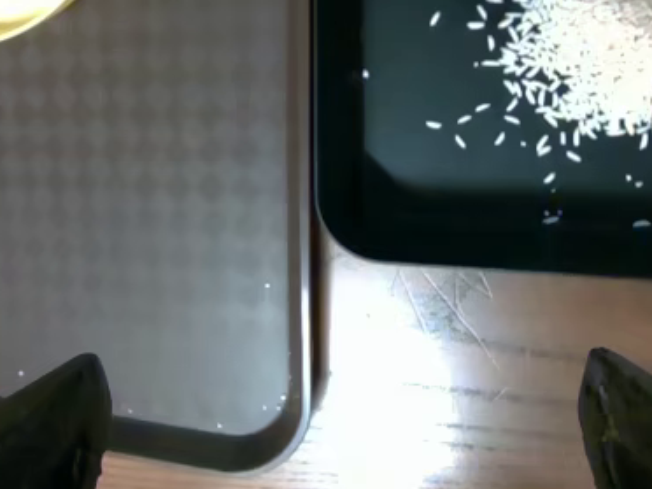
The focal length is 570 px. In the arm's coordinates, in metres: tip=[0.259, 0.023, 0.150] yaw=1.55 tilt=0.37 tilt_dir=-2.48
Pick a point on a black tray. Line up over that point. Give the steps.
Black tray: pixel (426, 202)
Going straight down, the gripper lands at: (422, 224)
Error right in the image ≈ 0.001 m
Error up in the image ≈ 0.009 m
Image right, in the arm's axes = (cos(yaw), sin(yaw)) = (cos(1.55), sin(1.55)) = (0.021, 1.000)
Image up, in the arm's axes = (-sin(yaw), cos(yaw)) = (-1.000, 0.021)
Move = error right × image right + error up × image up = 0.001 × (0.021, 1.000) + 0.009 × (-1.000, 0.021) = (-0.009, 0.001) m
Goal = tip + move = (0.259, 0.023) + (-0.009, 0.001) = (0.250, 0.024) m
Distance to move = √((-0.009)² + 0.001²) = 0.009 m
Lined up to begin with (within 0.02 m)? 0.009 < 0.02, so yes
